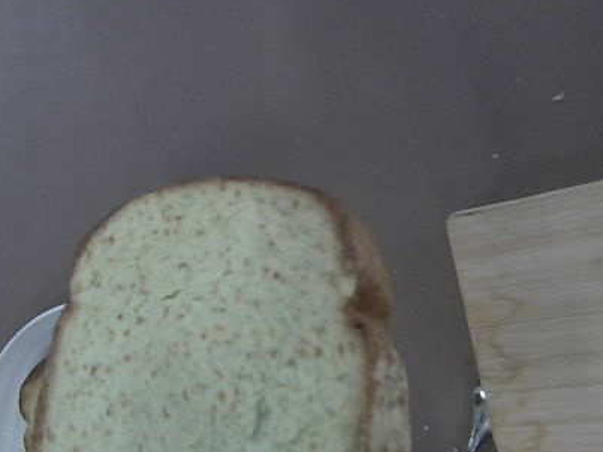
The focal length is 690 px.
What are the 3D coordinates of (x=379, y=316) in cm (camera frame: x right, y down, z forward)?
(1.6, 1.9, 14.8)

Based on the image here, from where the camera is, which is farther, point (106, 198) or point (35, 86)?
point (35, 86)

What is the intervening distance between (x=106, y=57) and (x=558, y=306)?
0.245m

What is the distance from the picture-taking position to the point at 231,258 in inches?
6.17

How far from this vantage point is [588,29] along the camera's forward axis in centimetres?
24.7

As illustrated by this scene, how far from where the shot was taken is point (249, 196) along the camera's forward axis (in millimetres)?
162

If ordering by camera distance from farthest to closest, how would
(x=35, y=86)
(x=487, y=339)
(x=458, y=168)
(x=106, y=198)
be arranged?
(x=35, y=86)
(x=106, y=198)
(x=458, y=168)
(x=487, y=339)

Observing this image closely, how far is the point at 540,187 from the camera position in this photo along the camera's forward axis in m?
0.254

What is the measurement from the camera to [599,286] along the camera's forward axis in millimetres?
230

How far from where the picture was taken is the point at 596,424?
0.231 meters

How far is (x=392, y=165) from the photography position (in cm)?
28.0

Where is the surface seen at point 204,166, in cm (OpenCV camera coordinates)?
(-4.6, -2.8, 32.3)

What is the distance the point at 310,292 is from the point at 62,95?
26.9 centimetres

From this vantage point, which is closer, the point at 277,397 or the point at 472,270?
the point at 277,397

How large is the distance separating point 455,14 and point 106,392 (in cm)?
19.2

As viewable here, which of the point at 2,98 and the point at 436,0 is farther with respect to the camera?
the point at 2,98

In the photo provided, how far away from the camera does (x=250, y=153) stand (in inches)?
12.24

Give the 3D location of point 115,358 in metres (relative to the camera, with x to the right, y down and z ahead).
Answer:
(-0.044, 0.031, 0.161)

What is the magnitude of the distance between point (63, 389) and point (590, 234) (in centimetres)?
16.9

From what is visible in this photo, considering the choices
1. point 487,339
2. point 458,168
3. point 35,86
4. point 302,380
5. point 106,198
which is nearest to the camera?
point 302,380

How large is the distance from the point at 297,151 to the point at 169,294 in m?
0.151

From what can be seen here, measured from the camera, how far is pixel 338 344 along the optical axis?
141mm

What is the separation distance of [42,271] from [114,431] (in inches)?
9.62
